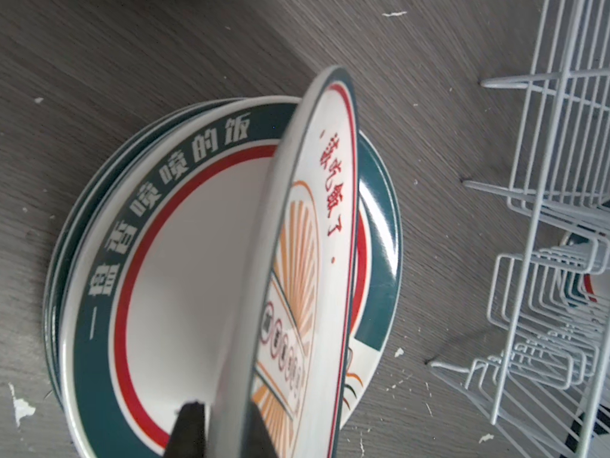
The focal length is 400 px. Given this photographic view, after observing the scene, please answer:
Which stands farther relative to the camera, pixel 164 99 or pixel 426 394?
pixel 426 394

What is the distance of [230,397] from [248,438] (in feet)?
0.04

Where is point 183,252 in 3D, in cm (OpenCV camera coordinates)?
(-4.8, 0.8, 15.1)

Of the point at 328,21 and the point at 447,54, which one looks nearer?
the point at 328,21

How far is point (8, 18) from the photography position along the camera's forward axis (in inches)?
4.82

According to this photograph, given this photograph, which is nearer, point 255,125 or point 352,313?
point 255,125

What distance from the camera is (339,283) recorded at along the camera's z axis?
0.19 meters

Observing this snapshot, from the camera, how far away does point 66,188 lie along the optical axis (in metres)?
0.15

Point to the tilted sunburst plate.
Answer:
(310, 240)

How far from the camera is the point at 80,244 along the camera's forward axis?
12.8cm

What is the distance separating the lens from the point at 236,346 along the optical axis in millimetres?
72

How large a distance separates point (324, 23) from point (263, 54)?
1.81 inches

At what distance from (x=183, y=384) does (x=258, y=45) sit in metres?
0.16

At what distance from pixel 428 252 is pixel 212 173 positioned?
0.786 ft

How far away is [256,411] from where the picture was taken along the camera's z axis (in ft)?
0.30

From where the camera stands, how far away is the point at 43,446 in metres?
0.17

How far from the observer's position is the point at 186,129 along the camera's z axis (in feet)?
0.44

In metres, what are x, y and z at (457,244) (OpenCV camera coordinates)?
(0.122, 0.010, 0.380)
